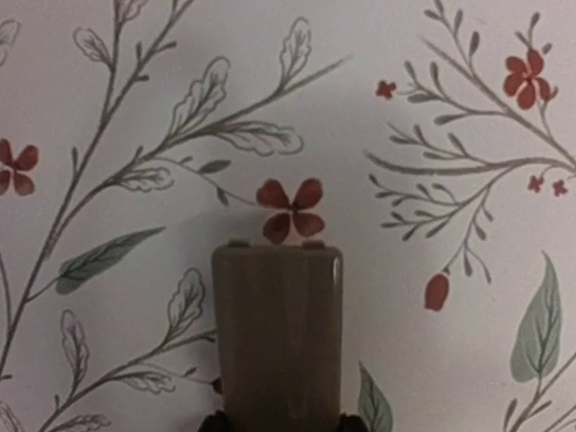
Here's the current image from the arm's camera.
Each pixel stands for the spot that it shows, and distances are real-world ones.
how far between the point at (294, 233) and the point at (88, 153)
No need to be exact.
Roughly 46 millimetres.
Find the distance between the point at (353, 99) and the camera. No need to be exact.
Roughly 88 millimetres.
distance camera the point at (355, 341)
No need to be exact.
Roughly 96 millimetres.
please estimate depth for the point at (231, 0)
No need to be exact.
Roughly 85 millimetres.
